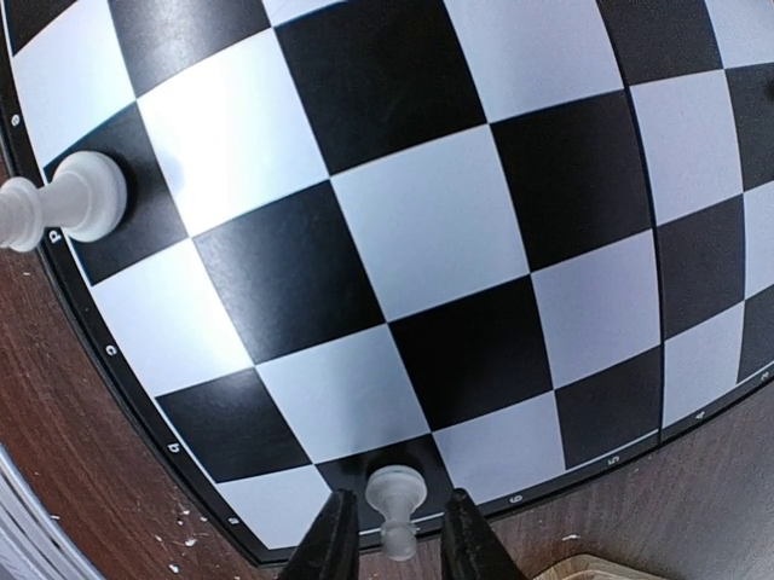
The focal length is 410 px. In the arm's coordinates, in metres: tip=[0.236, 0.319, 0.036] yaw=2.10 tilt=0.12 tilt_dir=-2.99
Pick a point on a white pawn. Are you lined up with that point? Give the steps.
White pawn: pixel (396, 489)
Where the gripper would land: (399, 506)
Gap right in the image ≈ -0.001 m
Gap up in the image ≈ 0.003 m
Image right, in the arm's axes = (cos(yaw), sin(yaw)) = (cos(2.10), sin(2.10)) = (-0.505, 0.863)
Image up, in the arm's axes = (-sin(yaw), cos(yaw)) = (-0.863, -0.505)
Move = gap right × image right + gap up × image up = -0.001 × (-0.505, 0.863) + 0.003 × (-0.863, -0.505) = (-0.002, -0.002) m
New position = tip + move = (0.236, 0.319) + (-0.002, -0.002) = (0.234, 0.317) m
Length of the move = √((-0.002)² + (-0.002)²) = 0.003 m
Lined up (within 0.02 m)? 0.003 < 0.02, so yes
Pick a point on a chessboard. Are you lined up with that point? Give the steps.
Chessboard: pixel (450, 238)
Where the gripper would land: (399, 506)
Gap right in the image ≈ 0.011 m
Gap up in the image ≈ 0.066 m
Image right, in the arm's axes = (cos(yaw), sin(yaw)) = (cos(2.10), sin(2.10)) = (-0.505, 0.863)
Image up, in the arm's axes = (-sin(yaw), cos(yaw)) = (-0.863, -0.505)
Move = gap right × image right + gap up × image up = 0.011 × (-0.505, 0.863) + 0.066 × (-0.863, -0.505) = (-0.063, -0.024) m
New position = tip + move = (0.236, 0.319) + (-0.063, -0.024) = (0.173, 0.295) m
Length of the move = √((-0.063)² + (-0.024)²) = 0.067 m
Lined up (within 0.02 m)? 0.067 ≥ 0.02, so no
